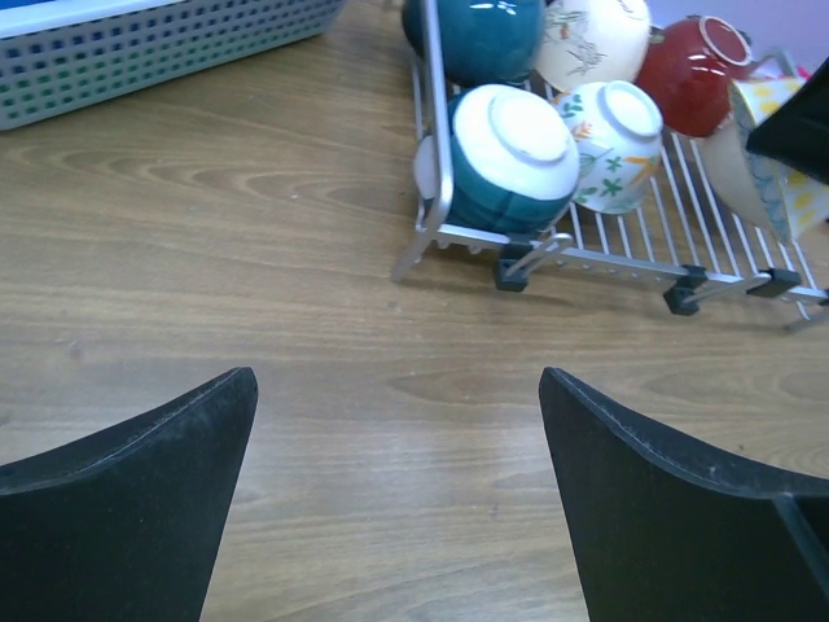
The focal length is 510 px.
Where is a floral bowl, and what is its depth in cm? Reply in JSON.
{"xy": [615, 136], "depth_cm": 37.6}
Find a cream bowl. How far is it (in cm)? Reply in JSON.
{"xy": [590, 33], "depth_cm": 42.2}
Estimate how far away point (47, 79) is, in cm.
28.8
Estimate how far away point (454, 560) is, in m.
0.307
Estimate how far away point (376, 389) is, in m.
0.334
